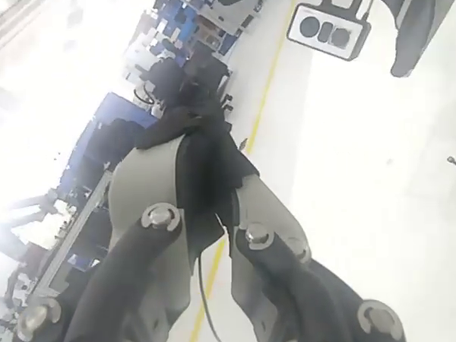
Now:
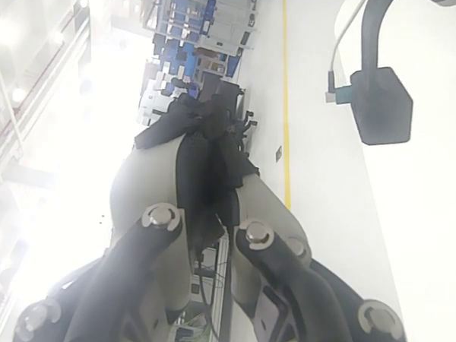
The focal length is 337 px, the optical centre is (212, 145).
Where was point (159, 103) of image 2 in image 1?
[143, 59]
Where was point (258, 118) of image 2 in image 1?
[234, 104]
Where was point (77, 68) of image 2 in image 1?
out of view
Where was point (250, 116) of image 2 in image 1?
[228, 100]
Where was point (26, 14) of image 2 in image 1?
out of view
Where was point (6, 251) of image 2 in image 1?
out of view
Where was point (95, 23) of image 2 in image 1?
out of view
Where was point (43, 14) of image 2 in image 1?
out of view
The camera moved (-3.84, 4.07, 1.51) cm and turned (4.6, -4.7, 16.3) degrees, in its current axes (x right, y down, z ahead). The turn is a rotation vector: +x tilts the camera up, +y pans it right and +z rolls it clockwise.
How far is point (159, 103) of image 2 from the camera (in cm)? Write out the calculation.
In image 1: (143, 59)
Lens distortion: small
With the camera's turn undone = (143, 59) rotated by (-4.6, 4.7, -16.3) degrees = (155, 106)
Disparity in x = 155 - 159 = -4 px, too small to triangulate
Estimated depth ≈ 449.2 cm
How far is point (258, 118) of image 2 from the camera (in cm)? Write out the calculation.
In image 1: (234, 104)
Lens distortion: small
With the camera's turn undone = (234, 104) rotated by (-4.6, 4.7, -16.3) degrees = (253, 122)
Disparity in x = 253 - 258 = -5 px, too small to triangulate
Estimated depth ≈ 399.3 cm
